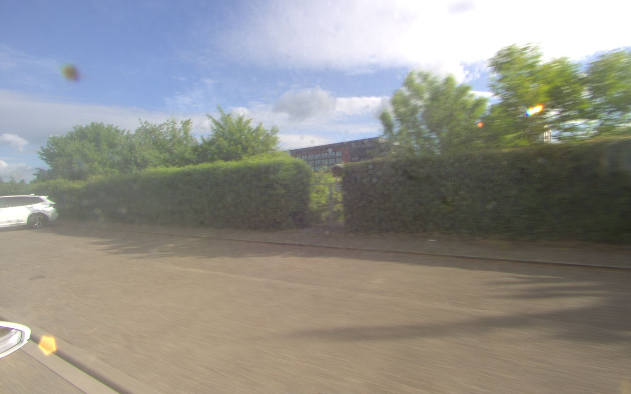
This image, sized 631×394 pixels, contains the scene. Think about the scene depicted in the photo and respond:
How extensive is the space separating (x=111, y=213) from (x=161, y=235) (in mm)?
7237

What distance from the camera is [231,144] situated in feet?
54.2

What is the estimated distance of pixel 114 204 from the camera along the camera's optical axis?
16668 millimetres

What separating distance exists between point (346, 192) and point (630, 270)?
20.2 feet

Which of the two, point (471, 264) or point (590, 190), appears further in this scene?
point (590, 190)

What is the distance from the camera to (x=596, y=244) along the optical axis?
646 centimetres

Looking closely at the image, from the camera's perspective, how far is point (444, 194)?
799 centimetres

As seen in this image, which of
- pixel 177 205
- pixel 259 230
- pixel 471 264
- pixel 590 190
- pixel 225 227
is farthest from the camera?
pixel 177 205

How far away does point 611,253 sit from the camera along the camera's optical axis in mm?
6019

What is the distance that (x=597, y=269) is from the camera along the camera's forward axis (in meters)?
5.13

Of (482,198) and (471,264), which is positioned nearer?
(471,264)

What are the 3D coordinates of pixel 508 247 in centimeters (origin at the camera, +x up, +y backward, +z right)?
(-93, -701, 419)

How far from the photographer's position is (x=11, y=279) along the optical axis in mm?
6328

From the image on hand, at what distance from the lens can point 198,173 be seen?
12.4 meters

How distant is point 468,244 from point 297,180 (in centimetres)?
577

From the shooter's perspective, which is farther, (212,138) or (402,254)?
(212,138)

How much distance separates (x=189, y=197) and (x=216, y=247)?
177 inches

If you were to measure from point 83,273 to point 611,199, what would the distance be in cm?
1070

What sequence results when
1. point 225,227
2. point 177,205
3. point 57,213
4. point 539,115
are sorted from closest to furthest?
point 539,115, point 225,227, point 177,205, point 57,213

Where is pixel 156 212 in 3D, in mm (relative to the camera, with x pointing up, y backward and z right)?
(-410, -14264, -7047)

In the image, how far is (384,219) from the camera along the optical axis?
8936 millimetres

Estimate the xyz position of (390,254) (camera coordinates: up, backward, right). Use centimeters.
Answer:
(-107, -702, 162)

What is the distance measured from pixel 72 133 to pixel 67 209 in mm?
24479
